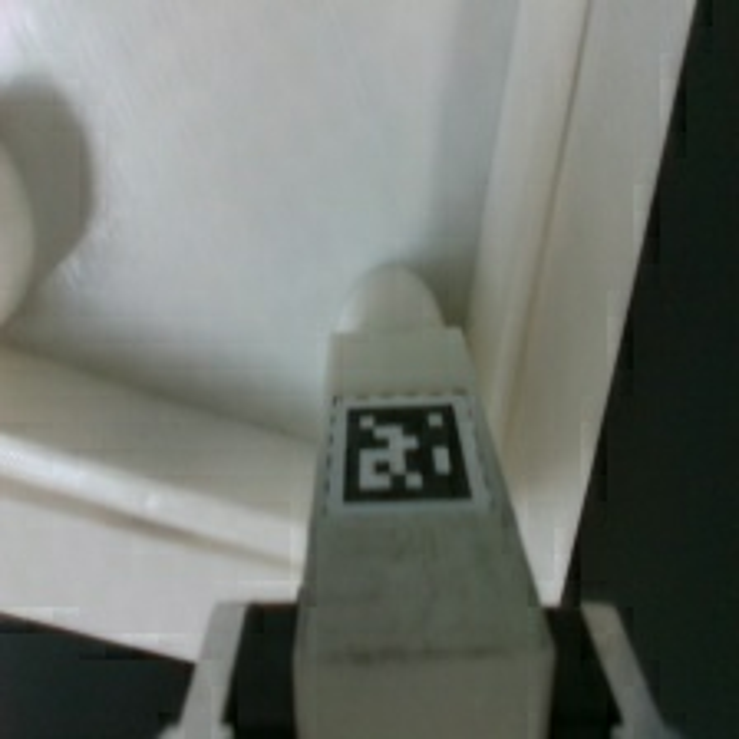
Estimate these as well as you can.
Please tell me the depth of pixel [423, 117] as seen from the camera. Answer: 133mm
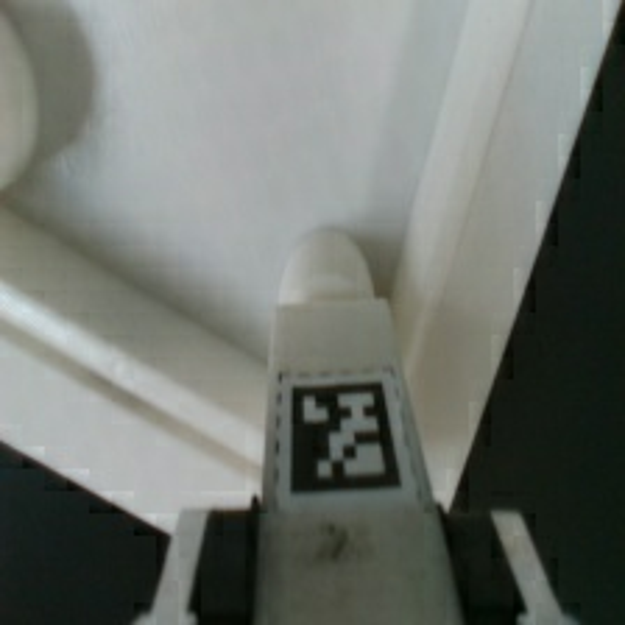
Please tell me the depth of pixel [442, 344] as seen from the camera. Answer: 125mm
